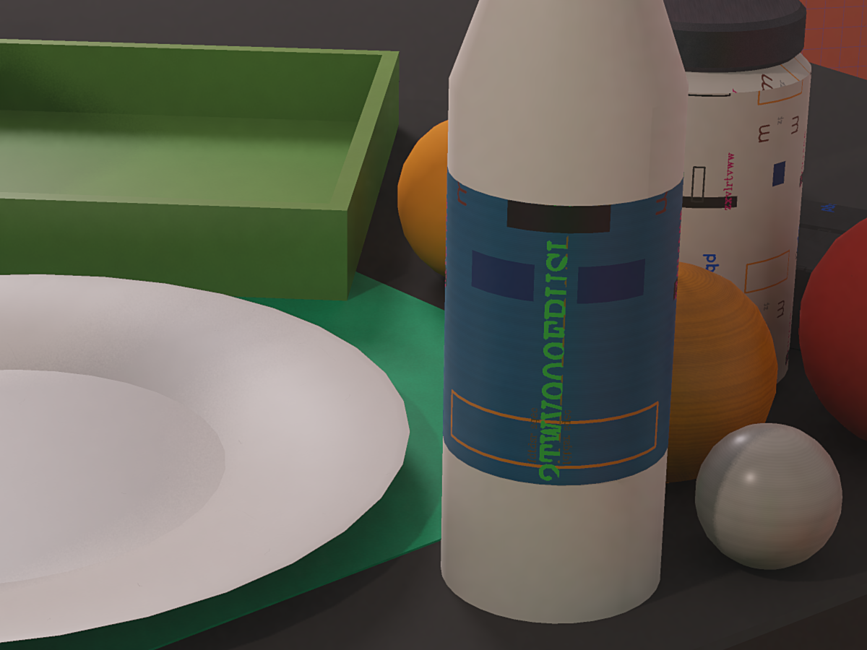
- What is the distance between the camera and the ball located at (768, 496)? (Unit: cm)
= 58
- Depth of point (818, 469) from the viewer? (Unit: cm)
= 59
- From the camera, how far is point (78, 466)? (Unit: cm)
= 65
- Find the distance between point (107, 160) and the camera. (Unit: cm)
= 93
